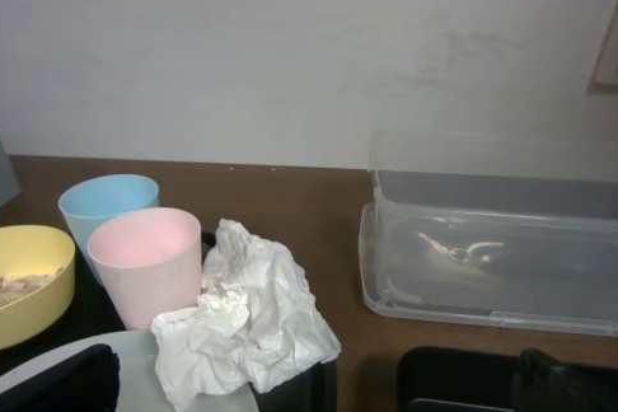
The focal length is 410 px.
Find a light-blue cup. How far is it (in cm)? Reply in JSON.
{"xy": [108, 196], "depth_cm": 37.2}
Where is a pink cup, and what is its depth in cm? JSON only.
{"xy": [145, 243], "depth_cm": 32.6}
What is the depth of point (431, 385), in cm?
26.9
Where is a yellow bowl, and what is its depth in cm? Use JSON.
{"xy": [20, 249], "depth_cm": 36.4}
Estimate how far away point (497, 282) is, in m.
0.334
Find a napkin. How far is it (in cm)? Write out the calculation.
Location: (253, 337)
Opposite edges: (159, 346), (304, 277)
Apparent size = sqrt((304 - 159)^2 + (346 - 277)^2) = 161 px
True size: about 10.7 cm
Distance from the camera = focal length * true size / apparent size = 410 * 10.7 / 161 = 27.2 cm
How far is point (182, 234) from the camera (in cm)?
32.1
